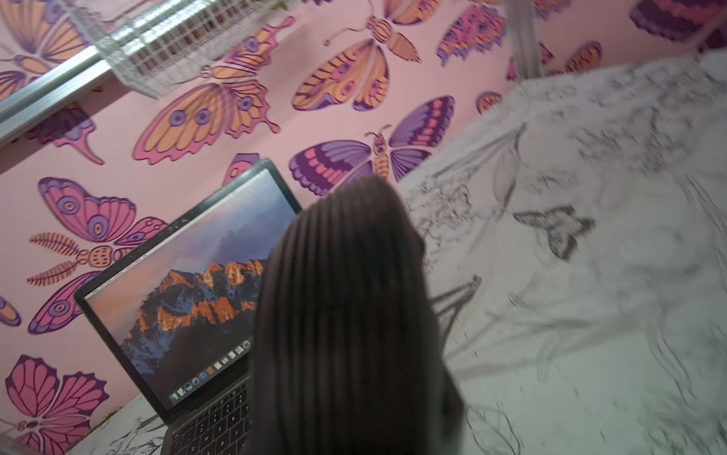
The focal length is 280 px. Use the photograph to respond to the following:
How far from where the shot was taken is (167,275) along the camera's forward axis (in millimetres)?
336

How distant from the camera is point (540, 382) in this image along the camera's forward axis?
0.757ft

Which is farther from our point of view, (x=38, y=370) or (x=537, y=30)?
(x=537, y=30)

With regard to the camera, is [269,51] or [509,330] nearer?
[509,330]

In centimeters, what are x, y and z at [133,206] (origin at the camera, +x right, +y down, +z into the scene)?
(-36.0, -3.1, 40.6)

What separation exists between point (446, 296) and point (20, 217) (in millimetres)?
574

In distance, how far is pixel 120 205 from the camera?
15.66 inches

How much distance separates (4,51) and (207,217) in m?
0.314

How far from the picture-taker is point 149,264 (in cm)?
33.1

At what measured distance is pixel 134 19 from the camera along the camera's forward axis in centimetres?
33.0

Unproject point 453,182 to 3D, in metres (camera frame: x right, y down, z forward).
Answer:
(0.147, -0.071, 0.493)

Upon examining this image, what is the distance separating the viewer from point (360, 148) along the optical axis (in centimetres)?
55.9

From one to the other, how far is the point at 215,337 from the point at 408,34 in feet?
1.913

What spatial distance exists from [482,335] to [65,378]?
0.633 metres

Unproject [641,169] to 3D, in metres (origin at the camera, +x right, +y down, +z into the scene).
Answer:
(0.302, -0.060, 0.344)

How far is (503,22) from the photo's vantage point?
62.9 centimetres

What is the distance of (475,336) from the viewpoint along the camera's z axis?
0.913 ft

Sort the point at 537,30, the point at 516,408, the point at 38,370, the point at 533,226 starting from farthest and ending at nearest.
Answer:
the point at 537,30 → the point at 38,370 → the point at 533,226 → the point at 516,408

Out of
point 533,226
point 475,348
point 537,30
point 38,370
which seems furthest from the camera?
point 537,30

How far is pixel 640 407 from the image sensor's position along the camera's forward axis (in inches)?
7.89

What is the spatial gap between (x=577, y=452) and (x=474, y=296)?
135 millimetres

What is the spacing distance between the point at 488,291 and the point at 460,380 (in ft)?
0.307

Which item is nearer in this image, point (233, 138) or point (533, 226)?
point (533, 226)
